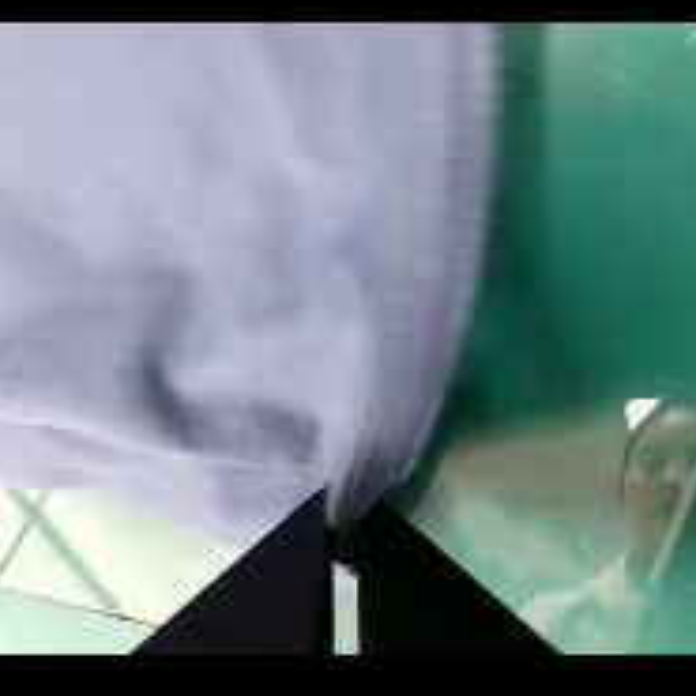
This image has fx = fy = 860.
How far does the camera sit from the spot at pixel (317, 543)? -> About 14 cm
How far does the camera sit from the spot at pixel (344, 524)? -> About 15 cm
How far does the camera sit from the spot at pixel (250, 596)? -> About 12 cm
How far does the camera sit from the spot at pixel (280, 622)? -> About 11 cm
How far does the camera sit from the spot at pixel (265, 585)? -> About 12 cm
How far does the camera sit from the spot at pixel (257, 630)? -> About 11 cm
